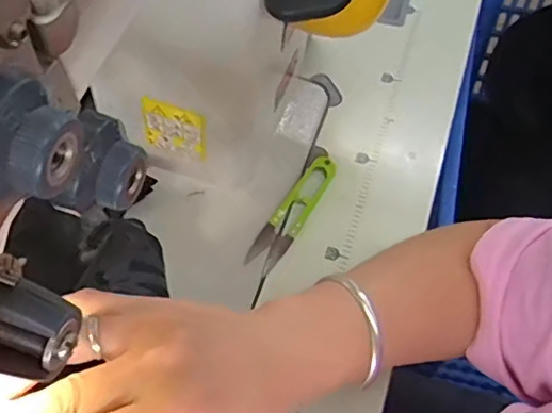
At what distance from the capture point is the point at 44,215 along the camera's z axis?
39.2cm

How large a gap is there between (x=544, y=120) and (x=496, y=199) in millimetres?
151

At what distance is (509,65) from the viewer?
952 mm

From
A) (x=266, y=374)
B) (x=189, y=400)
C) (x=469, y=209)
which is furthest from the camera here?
(x=469, y=209)

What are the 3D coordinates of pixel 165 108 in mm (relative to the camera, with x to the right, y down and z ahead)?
(-80, -72, 444)

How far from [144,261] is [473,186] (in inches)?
33.04

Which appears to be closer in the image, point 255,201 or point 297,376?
point 297,376

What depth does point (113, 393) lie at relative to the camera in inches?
9.26

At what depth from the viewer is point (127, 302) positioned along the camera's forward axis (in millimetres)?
260

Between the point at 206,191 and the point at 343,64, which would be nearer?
the point at 206,191

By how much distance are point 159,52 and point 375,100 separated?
25.4 centimetres

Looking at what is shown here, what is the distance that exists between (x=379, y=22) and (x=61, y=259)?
39.6cm

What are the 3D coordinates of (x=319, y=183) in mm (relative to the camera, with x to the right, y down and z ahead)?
(37, -20, 521)

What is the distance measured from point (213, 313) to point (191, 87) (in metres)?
0.198

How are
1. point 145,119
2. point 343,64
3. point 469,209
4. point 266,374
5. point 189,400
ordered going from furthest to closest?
point 469,209 → point 343,64 → point 145,119 → point 266,374 → point 189,400

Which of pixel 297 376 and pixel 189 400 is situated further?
pixel 297 376

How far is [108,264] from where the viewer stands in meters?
0.308

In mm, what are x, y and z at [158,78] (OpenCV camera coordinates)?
(-80, -87, 413)

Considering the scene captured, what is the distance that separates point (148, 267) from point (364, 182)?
0.822 ft

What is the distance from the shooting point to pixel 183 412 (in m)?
0.219

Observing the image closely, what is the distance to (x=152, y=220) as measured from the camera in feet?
1.591

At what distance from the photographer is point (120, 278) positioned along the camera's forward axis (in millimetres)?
312

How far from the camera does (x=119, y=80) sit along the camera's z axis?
442mm
